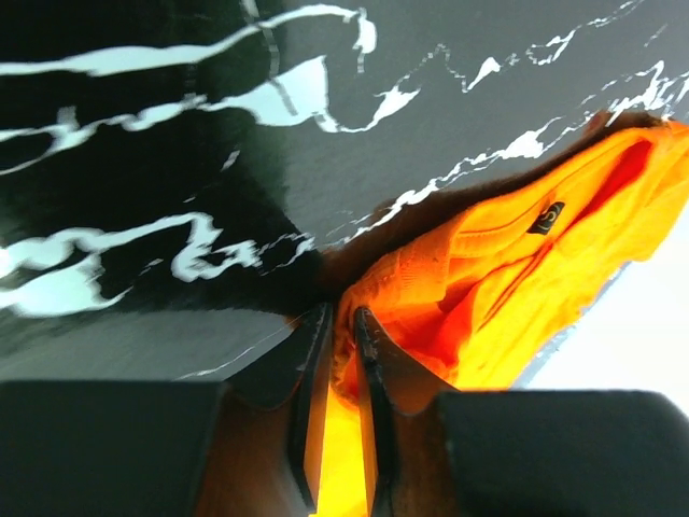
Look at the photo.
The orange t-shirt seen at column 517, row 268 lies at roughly 9.2 inches from the camera.
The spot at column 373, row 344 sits 4.1 inches from the camera.
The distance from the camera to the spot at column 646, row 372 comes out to 22.8 inches.
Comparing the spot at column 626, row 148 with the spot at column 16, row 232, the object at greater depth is the spot at column 626, row 148.
